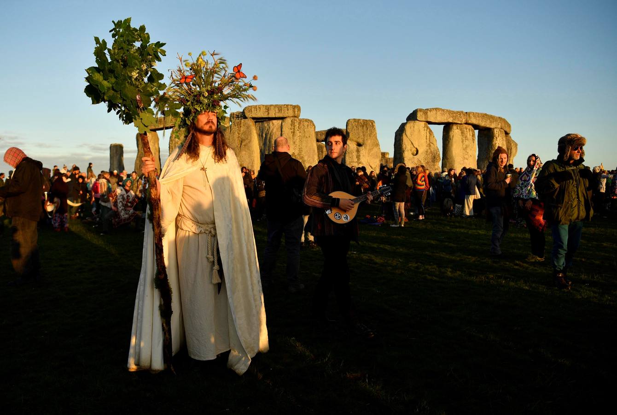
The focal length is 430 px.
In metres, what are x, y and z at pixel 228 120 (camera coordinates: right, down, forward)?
(-0.69, -0.75, 3.67)

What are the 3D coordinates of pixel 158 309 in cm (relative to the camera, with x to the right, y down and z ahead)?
(-125, 85, 356)

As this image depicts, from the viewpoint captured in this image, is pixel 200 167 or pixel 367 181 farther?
pixel 367 181

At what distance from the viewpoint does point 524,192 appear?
771cm

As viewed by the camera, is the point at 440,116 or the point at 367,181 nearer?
the point at 367,181

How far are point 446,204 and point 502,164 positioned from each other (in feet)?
26.1

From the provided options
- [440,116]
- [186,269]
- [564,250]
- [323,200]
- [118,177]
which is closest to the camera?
[186,269]

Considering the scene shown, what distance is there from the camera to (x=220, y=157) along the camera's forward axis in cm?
382

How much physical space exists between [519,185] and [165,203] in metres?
6.51

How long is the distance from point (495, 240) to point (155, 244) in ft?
23.4

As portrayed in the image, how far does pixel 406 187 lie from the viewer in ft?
43.8

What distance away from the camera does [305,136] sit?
2306cm

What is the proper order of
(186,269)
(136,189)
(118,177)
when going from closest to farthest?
(186,269)
(136,189)
(118,177)

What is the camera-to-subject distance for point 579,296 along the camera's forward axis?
18.8 ft

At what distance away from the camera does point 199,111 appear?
3555 mm

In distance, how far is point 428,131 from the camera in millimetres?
23438

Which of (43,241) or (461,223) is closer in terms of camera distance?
(43,241)

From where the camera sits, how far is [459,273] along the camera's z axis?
23.4ft

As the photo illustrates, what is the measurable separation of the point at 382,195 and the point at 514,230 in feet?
29.0

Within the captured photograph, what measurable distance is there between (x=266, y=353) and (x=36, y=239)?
191 inches

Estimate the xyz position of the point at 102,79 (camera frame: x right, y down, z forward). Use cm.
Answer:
(-141, -88, 294)

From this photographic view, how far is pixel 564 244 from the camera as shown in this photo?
6047 mm

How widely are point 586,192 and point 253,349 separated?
5226 mm
